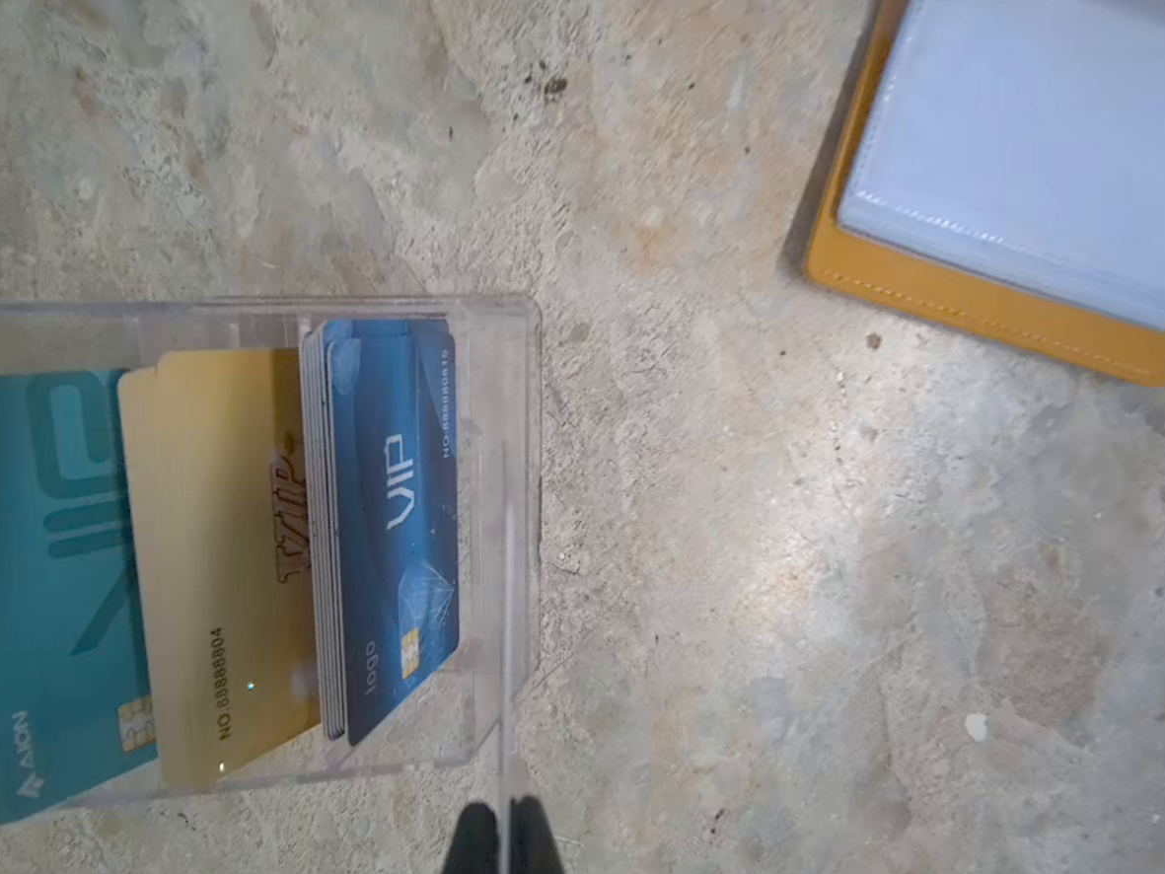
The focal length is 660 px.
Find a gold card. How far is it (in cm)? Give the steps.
Location: (207, 411)
Endpoints: (207, 351), (232, 771)
Span in pixels = sqrt((232 - 207)**2 + (771 - 351)**2) = 421 px
True span ~ 8.8 cm
Depth = focal length * true span / span in pixels = 660 * 8.8 / 421 = 13.8 cm
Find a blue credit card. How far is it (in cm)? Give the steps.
Location: (391, 358)
Endpoints: (386, 319), (409, 692)
Span in pixels = sqrt((409 - 386)**2 + (692 - 319)**2) = 374 px
True span ~ 8.8 cm
Depth = focal length * true span / span in pixels = 660 * 8.8 / 374 = 15.5 cm
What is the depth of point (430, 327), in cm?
16.7
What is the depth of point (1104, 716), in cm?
20.4
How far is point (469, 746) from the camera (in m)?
0.21
